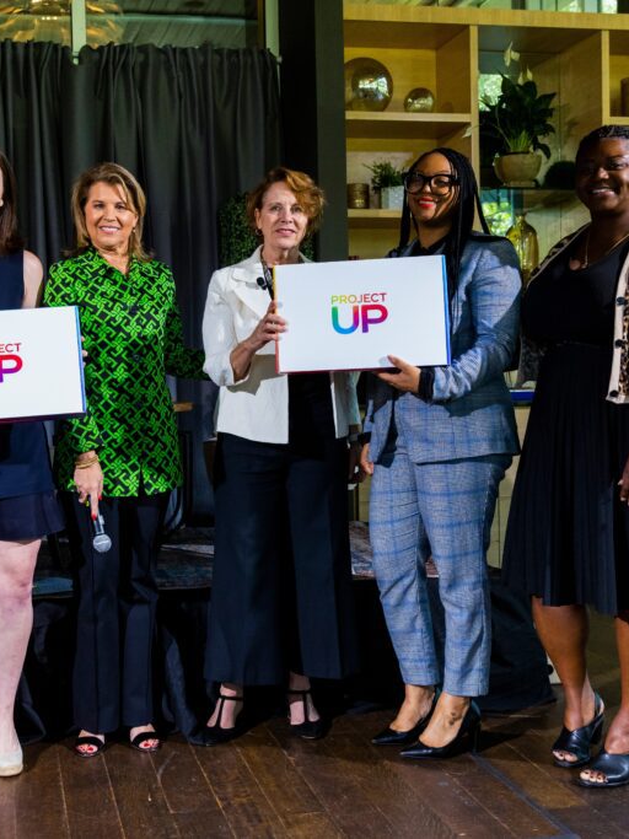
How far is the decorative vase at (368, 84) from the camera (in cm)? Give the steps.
Opposite edges: (368, 57), (368, 111)
Real size ~ 23.6 cm
Size in the image = 111 - 57 = 54 px
Focal length ~ 1070 px
Distance = focal length * real size / size in the image = 1070 * 23.6 / 54 = 467.6 cm
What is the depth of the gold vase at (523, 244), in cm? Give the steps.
Opposite edges: (522, 214), (523, 282)
Real size ~ 31.7 cm
Size in the image = sqrt((523 - 522)**2 + (282 - 214)**2) = 68 px
Distance = focal length * real size / size in the image = 1070 * 31.7 / 68 = 498.8 cm
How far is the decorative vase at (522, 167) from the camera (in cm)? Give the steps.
Opposite edges: (493, 163), (543, 163)
Real size ~ 22.7 cm
Size in the image = 543 - 493 = 50 px
Distance = focal length * real size / size in the image = 1070 * 22.7 / 50 = 485.8 cm
